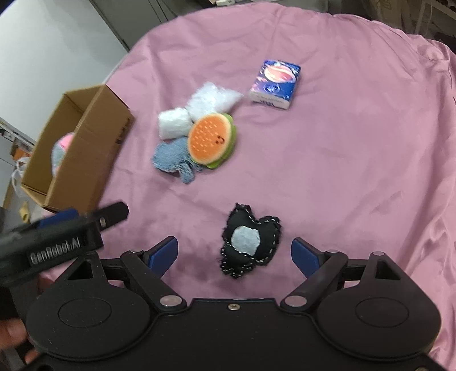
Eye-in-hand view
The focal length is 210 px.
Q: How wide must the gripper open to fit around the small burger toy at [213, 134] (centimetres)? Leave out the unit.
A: 5
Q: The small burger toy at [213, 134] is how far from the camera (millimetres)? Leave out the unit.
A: 214
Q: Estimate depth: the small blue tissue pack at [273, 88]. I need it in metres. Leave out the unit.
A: 0.23
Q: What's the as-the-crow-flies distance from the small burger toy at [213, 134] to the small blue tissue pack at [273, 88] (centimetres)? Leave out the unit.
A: 9
